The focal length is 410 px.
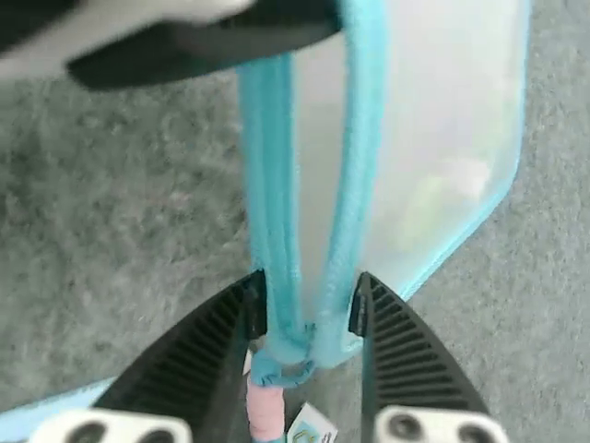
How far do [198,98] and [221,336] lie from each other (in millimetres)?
106

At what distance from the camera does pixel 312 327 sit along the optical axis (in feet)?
0.48

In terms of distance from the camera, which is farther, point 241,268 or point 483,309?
point 483,309

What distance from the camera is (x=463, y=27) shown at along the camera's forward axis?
0.24 metres

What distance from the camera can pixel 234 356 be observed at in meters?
0.10

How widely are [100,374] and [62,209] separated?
6.2 centimetres

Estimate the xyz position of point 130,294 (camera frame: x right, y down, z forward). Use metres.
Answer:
(-0.066, 0.028, 0.159)

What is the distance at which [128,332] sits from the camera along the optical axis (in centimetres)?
16.0

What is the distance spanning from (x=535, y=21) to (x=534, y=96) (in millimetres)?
50

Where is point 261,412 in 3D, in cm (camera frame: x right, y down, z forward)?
(-1.8, 8.1, 17.8)

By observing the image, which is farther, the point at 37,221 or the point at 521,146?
the point at 521,146

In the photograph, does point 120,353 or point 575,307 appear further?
point 575,307

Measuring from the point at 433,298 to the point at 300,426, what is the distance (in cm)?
10.4

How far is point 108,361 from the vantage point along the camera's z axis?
15.6 centimetres

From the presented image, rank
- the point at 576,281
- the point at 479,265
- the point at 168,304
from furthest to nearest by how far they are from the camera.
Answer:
the point at 576,281 → the point at 479,265 → the point at 168,304

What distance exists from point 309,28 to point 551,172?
27.6 cm

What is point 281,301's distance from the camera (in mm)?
137

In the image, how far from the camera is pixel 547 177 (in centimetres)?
29.4

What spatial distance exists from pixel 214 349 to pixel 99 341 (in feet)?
0.27

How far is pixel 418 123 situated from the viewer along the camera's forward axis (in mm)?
228

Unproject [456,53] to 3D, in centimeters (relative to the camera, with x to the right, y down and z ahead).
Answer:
(8.8, -9.7, 24.0)

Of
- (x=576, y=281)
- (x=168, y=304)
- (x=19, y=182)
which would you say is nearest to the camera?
(x=19, y=182)

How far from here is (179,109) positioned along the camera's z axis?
16.5cm
